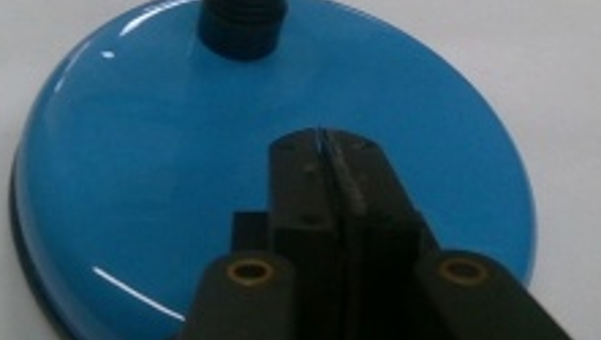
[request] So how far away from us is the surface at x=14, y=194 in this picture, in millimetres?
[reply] 151mm.
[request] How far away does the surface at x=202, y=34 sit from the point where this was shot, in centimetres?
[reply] 16.8cm or so.
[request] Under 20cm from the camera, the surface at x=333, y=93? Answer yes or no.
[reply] Yes
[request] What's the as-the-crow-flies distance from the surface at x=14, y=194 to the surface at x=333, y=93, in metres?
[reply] Estimated: 0.090m.
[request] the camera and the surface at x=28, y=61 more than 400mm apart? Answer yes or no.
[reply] No
